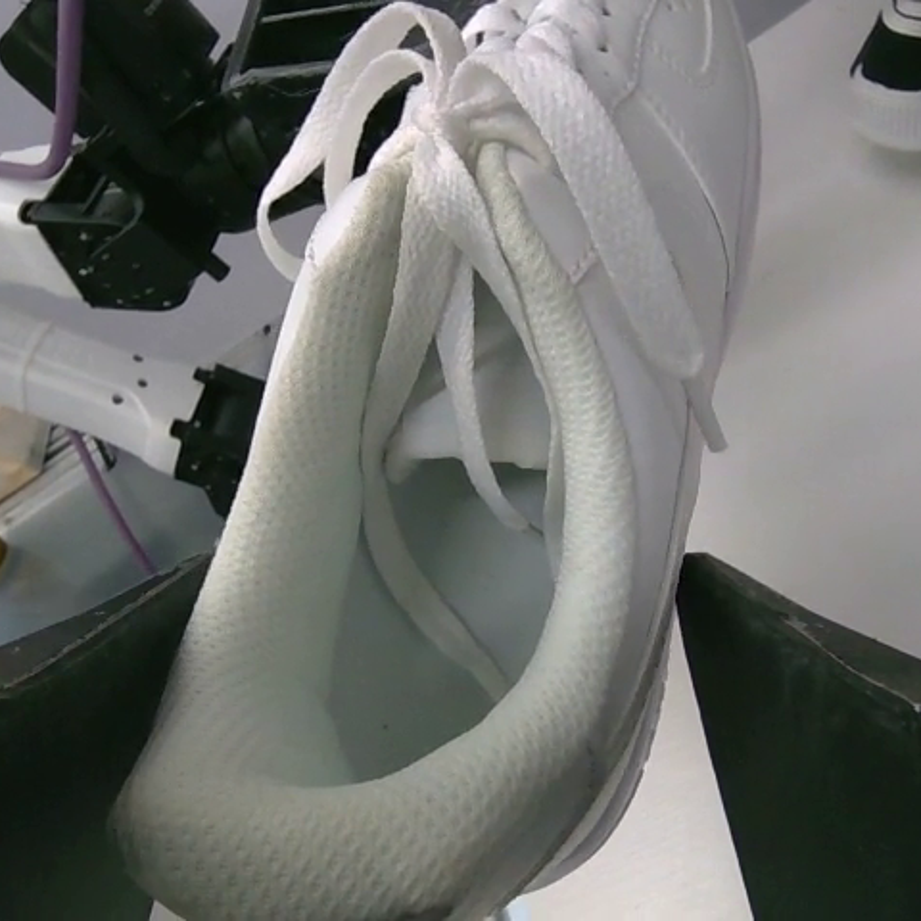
- What's the distance from the claw tips to the white sneaker located at (505, 225)?
- approx 0.070 m
